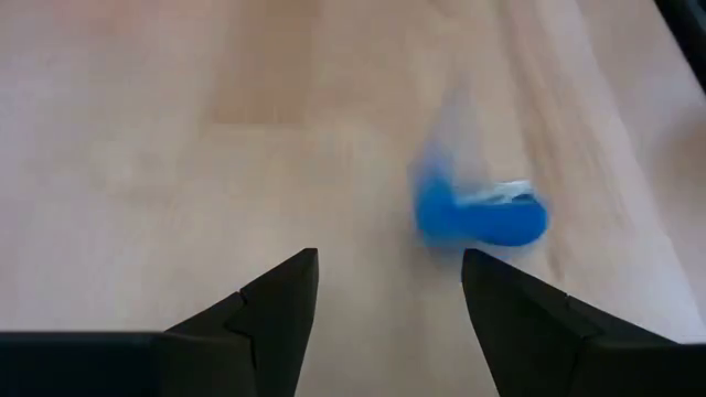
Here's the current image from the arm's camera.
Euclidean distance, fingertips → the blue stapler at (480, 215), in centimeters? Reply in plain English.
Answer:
approx 3.9 centimeters
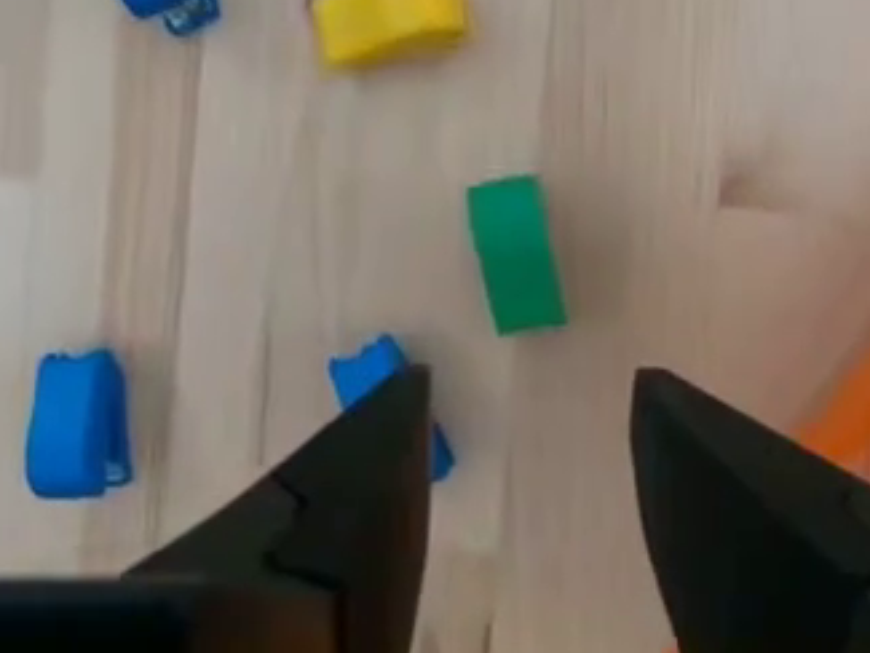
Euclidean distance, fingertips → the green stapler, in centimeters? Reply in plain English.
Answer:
approx 9.7 centimeters
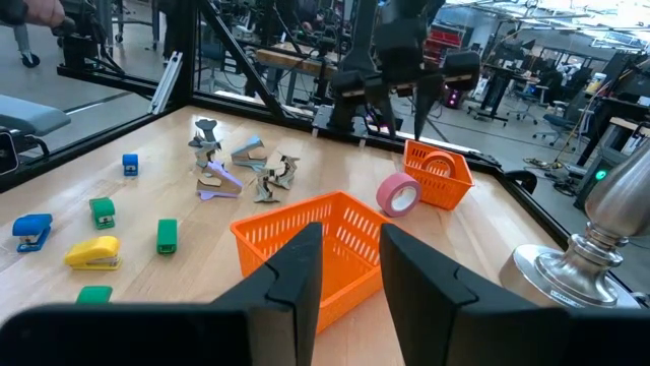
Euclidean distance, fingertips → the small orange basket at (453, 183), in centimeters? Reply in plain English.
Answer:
approx 44.7 centimeters
